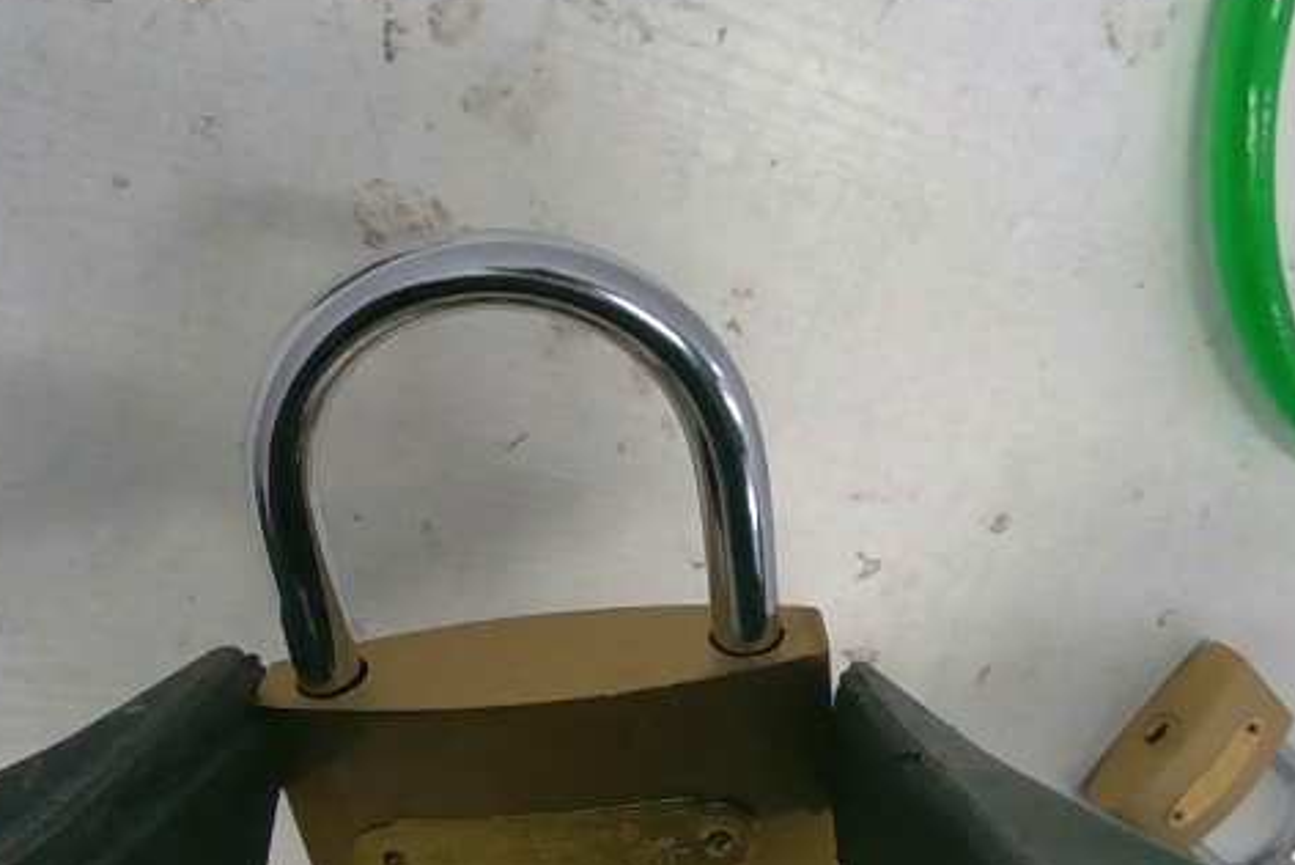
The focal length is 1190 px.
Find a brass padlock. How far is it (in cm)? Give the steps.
Location: (558, 803)
Endpoints: (283, 621), (777, 605)
Size in pixels = sqrt((777 - 283)^2 + (621 - 605)^2) = 494 px
Actual size: about 5.6 cm
Depth = focal length * actual size / size in pixels = 1190 * 5.6 / 494 = 13.5 cm
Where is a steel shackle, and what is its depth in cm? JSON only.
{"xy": [525, 270], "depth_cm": 12.0}
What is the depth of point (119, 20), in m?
0.16
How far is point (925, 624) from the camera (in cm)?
28.2
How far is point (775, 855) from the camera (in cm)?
14.6
